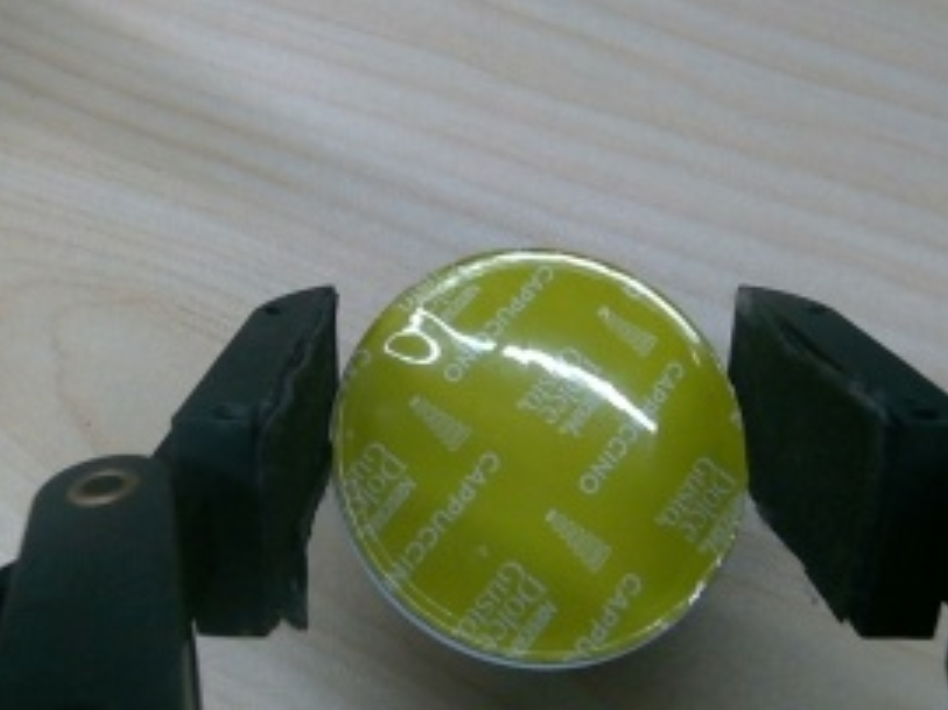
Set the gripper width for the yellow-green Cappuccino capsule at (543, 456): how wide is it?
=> about 1.7 inches
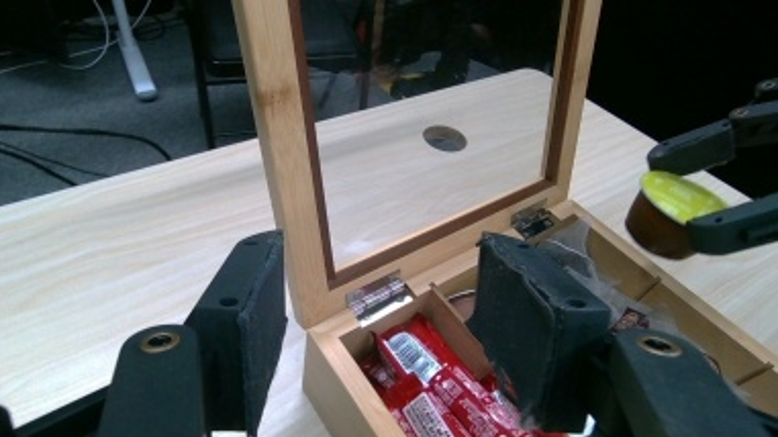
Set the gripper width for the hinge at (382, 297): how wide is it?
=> about 0.8 inches
